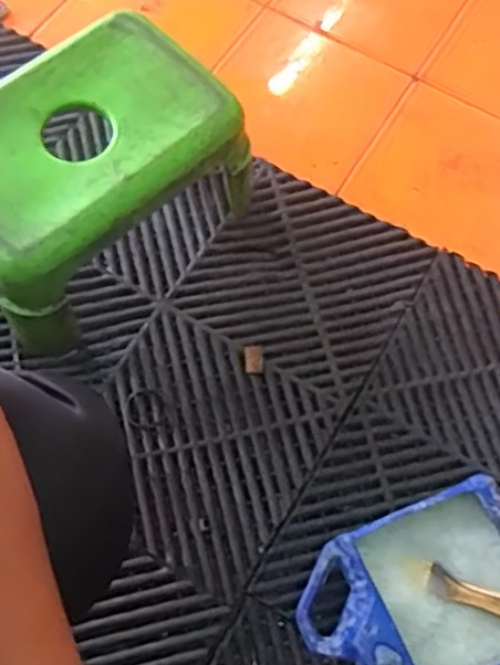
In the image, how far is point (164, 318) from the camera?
697 mm

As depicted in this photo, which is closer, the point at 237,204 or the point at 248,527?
the point at 248,527

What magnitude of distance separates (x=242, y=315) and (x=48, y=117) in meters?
0.247

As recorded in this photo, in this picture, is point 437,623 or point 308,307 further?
point 308,307

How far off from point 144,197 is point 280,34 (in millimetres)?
367

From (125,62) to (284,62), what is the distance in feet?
0.847

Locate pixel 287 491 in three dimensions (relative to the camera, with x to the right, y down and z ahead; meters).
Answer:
(0.033, 0.141, 0.637)

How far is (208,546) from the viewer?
0.611m

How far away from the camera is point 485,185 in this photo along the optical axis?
78.4 centimetres

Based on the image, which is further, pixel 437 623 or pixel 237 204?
pixel 237 204

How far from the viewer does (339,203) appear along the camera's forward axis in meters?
0.760

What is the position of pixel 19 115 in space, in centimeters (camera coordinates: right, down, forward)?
(-19.3, -18.2, 61.7)

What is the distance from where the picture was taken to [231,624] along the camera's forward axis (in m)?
0.586

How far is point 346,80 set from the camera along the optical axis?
0.852m

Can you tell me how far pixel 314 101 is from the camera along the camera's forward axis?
0.856 m

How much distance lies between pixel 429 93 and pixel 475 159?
0.098m

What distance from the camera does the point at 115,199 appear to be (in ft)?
1.928

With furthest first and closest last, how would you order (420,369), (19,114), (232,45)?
(232,45)
(420,369)
(19,114)

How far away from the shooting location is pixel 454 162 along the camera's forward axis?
2.623 ft

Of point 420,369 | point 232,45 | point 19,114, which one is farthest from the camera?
point 232,45

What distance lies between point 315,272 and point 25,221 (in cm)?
29.4

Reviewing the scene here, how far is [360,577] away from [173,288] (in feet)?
1.055

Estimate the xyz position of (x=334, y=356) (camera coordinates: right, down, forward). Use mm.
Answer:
(81, 23, 692)
